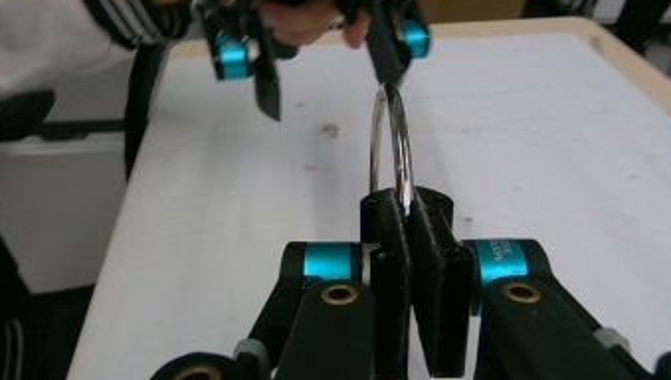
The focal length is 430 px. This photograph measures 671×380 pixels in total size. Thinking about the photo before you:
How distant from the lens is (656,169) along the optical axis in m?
0.348

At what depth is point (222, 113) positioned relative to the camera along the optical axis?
428 mm

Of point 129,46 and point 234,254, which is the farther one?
point 129,46

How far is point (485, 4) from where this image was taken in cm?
179.0

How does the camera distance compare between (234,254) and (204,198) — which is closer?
(234,254)

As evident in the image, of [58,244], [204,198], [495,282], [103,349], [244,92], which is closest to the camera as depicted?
[495,282]

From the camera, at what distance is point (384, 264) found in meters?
0.082

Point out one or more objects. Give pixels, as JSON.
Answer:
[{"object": "ring", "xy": [392, 155]}]

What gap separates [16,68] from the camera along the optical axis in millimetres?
334

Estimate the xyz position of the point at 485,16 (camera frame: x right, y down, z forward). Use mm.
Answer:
(643, -737, 1829)

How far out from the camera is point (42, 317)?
40.2 cm

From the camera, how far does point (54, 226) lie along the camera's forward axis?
119.4 cm

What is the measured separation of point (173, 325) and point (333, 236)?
11.7 cm

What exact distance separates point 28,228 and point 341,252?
4.533 ft

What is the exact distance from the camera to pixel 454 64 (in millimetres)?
492

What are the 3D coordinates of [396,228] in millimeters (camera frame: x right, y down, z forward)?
(14, 9, 96)

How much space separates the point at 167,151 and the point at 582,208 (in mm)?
346

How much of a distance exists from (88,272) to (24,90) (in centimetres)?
85.5
